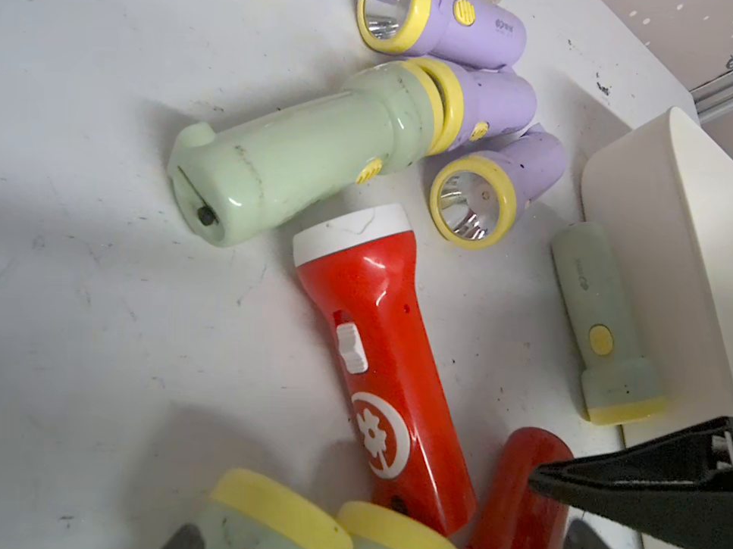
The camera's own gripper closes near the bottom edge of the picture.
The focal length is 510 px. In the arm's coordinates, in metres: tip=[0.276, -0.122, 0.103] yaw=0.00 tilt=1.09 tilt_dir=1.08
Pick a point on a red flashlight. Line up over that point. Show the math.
Red flashlight: pixel (355, 251)
Going straight down, the gripper lands at: (244, 531)
Error right in the image ~ 0.031 m
Error up in the image ~ 0.082 m
Image right, in the arm's axes = (cos(yaw), sin(yaw)) = (cos(0.00), sin(0.00)) = (1.000, 0.000)
Image up, in the arm's axes = (-sin(yaw), cos(yaw)) = (0.000, 1.000)
Move = error right * image right + error up * image up = 0.031 * (1.000, 0.000) + 0.082 * (0.000, 1.000) = (0.031, 0.082) m
New position = tip + move = (0.276, -0.122) + (0.031, 0.082) = (0.307, -0.040) m
Length of the move = sqrt(0.031**2 + 0.082**2) = 0.088 m
Lined up to begin with (within 0.02 m)? 0.088 >= 0.02, so no
